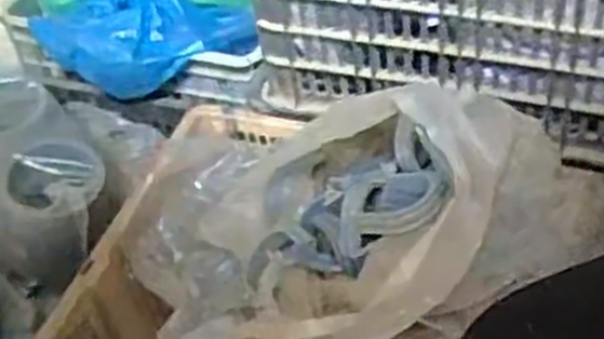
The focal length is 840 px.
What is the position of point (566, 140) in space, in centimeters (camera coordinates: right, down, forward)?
(26.0, -2.7, 80.6)

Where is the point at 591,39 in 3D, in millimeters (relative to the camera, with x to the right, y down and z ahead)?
(254, -113, 711)

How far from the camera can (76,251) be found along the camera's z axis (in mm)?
940

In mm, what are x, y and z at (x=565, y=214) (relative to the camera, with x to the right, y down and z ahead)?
(225, 39, 706)

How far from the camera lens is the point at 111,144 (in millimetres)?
1069

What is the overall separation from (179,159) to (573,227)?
1.303 ft

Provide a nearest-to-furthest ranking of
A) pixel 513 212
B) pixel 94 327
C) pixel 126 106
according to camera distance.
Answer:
pixel 513 212 → pixel 94 327 → pixel 126 106

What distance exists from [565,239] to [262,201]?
0.287 meters

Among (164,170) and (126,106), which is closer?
(164,170)

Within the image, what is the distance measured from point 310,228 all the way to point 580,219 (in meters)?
0.244

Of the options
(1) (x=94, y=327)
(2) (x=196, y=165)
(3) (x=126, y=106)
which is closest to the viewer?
(1) (x=94, y=327)

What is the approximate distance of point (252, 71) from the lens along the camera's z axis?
3.241ft

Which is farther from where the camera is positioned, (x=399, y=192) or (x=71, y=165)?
(x=71, y=165)

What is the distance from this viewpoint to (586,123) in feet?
2.564

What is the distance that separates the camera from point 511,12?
28.38 inches

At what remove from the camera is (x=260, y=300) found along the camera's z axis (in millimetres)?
750

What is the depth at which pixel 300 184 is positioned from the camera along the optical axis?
0.836 metres

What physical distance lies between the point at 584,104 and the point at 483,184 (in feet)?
0.567

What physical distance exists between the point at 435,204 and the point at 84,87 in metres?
0.555

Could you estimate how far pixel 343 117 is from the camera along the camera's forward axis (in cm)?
66.7

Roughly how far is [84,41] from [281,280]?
38.7 cm

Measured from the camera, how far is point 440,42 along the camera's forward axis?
0.773 metres

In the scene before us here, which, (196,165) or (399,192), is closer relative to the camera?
(399,192)
